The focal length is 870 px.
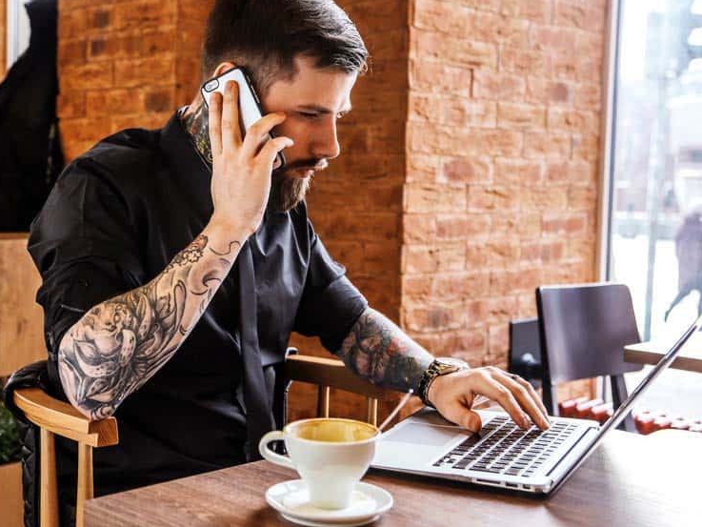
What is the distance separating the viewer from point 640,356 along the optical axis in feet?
5.62

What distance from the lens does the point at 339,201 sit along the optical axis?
2.47m

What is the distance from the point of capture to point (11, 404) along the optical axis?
4.16ft

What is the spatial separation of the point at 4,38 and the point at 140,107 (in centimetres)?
168

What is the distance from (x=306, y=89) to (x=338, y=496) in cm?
71

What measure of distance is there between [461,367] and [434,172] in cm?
113

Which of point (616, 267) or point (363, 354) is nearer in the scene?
point (363, 354)

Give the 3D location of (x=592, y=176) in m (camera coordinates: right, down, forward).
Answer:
(0.82, -0.29, 2.94)

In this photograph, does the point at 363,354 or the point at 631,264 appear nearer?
the point at 363,354

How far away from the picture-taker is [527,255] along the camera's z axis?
273cm

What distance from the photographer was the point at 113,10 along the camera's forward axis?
2.75 metres

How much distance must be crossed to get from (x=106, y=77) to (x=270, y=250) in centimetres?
154

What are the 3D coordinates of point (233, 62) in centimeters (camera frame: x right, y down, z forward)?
(-18, -32, 137)

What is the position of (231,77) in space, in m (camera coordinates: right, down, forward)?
(-0.17, -0.27, 1.25)

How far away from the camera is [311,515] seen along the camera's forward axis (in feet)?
2.59

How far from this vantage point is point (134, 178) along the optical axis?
135 centimetres

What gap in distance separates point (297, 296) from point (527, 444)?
615 mm

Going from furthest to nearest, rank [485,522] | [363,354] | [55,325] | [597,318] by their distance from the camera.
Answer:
[597,318] > [363,354] > [55,325] > [485,522]

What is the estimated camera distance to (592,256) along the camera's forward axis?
298 centimetres

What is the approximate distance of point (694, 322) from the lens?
996 mm

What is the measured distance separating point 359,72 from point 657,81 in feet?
5.66

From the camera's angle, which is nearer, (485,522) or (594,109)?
(485,522)

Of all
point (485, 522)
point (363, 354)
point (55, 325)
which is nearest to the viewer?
point (485, 522)
